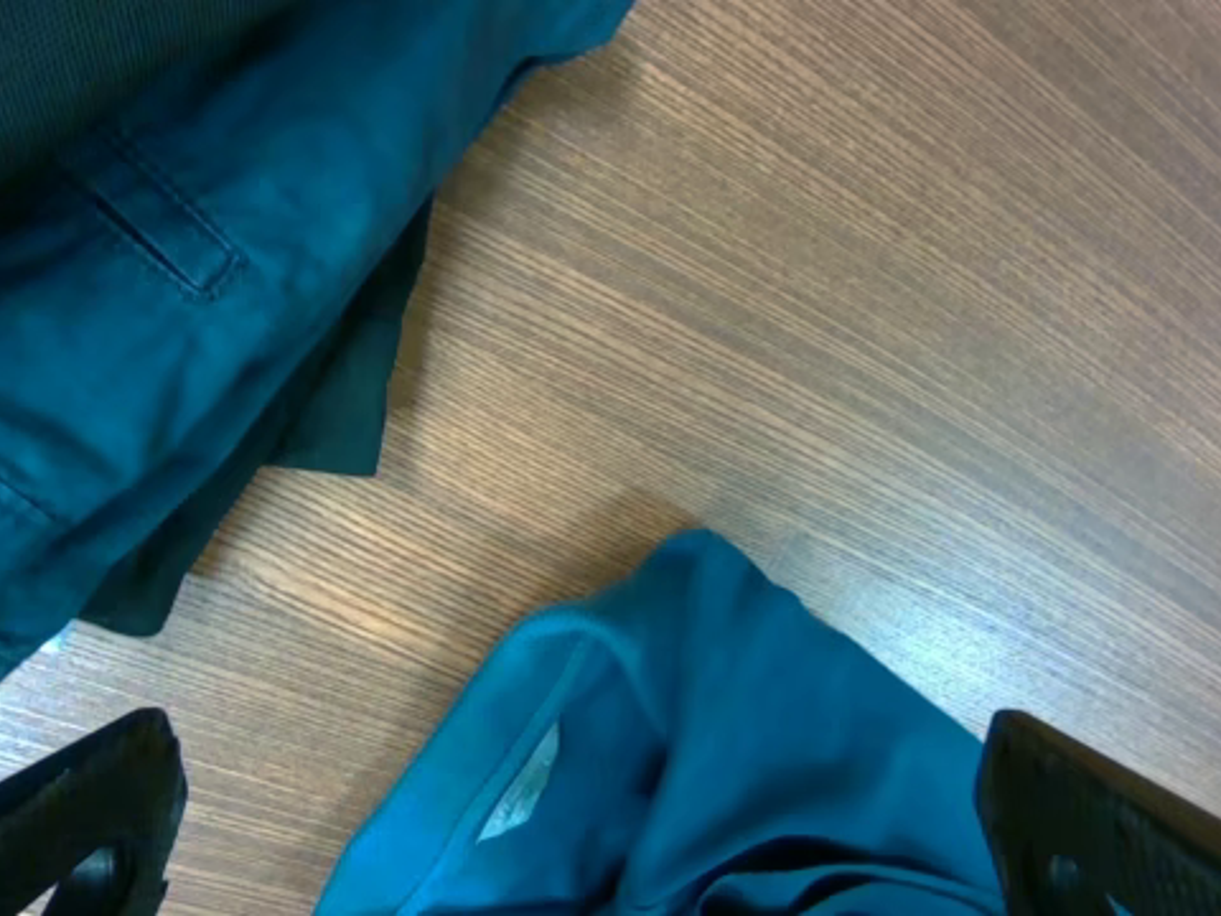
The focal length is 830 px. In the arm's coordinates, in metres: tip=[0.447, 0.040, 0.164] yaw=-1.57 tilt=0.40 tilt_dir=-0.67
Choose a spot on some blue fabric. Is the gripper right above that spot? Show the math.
Blue fabric: at (756, 790)
Where the gripper would land: (444, 484)
Gap right in the picture ≈ 0.088 m
Gap up in the picture ≈ -0.089 m
Picture right, in the arm's axes = (cos(yaw), sin(yaw)) = (cos(-1.57), sin(-1.57)) = (0.001, -1.000)
Picture up, in the arm's axes = (-sin(yaw), cos(yaw)) = (1.000, 0.001)
Move = gap right × picture right + gap up × picture up = 0.088 × (0.001, -1.000) + (-0.089) × (1.000, 0.001) = (-0.089, -0.088) m
Goal = tip + move = (0.447, 0.040) + (-0.089, -0.088) = (0.358, -0.048) m
Length of the move = √((-0.089)² + (-0.088)²) = 0.125 m
Lined up (within 0.02 m)? 0.125 ≥ 0.02, so no
